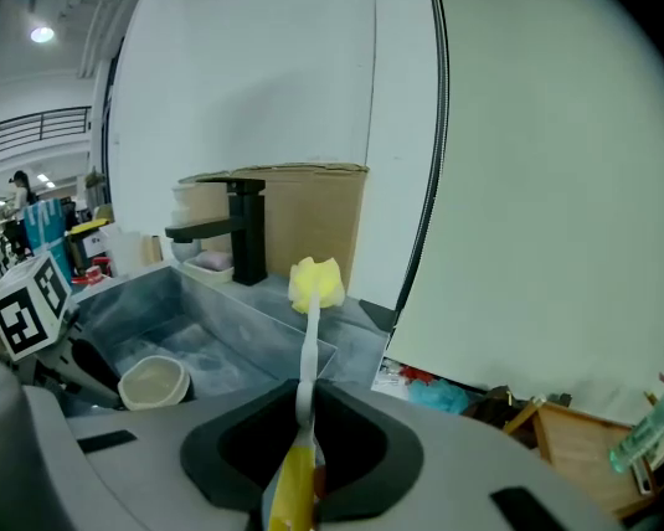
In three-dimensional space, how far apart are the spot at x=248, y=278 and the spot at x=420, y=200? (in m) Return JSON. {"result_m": 0.294}
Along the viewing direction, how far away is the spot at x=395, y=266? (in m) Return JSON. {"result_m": 0.299}
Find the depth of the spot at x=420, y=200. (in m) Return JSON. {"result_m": 0.260}
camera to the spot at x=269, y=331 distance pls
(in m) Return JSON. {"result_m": 0.236}
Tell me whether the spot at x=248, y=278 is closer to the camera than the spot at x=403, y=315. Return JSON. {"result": true}
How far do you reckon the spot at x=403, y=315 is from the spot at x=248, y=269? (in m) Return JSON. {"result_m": 0.434}
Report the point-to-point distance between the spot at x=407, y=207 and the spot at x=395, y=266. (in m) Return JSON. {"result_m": 0.092}
